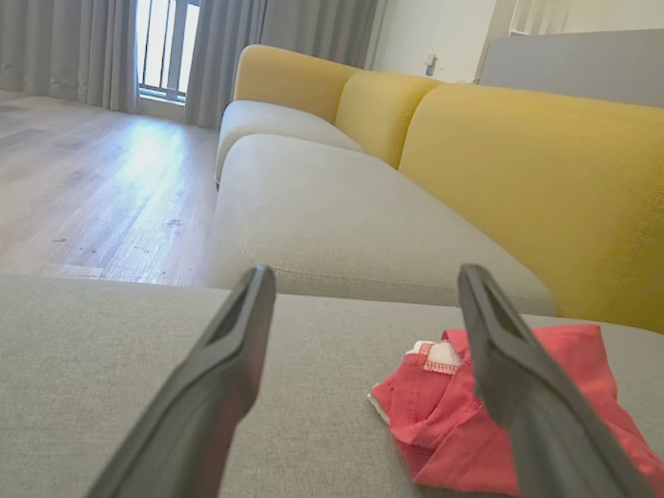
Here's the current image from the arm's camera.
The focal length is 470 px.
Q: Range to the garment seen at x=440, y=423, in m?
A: 0.253m
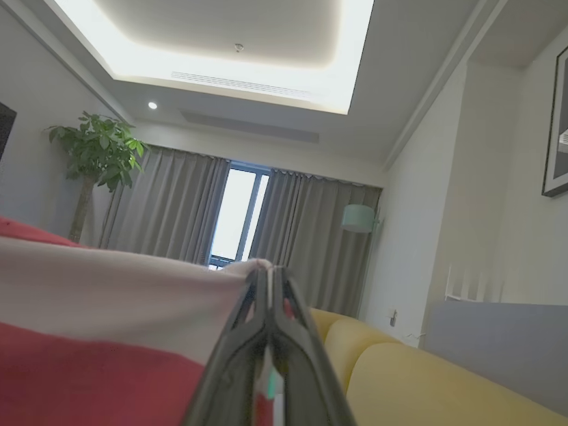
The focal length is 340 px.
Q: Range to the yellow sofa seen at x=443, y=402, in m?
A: 0.592m
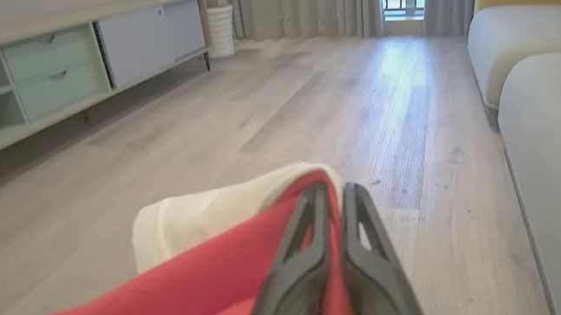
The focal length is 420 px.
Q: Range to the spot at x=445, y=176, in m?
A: 1.364m
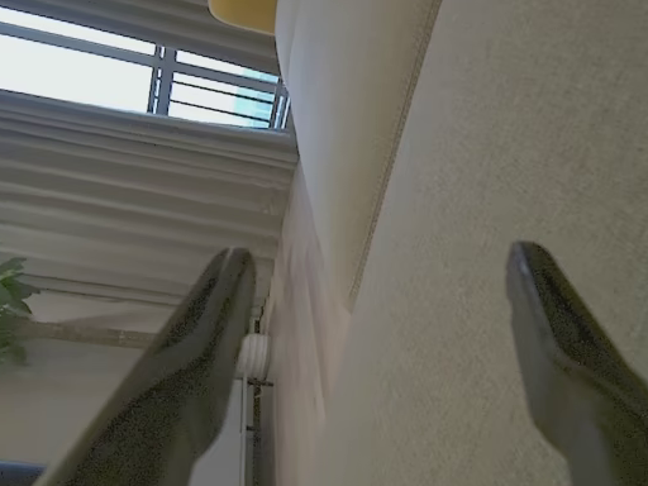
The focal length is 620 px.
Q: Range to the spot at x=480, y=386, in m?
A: 0.235m
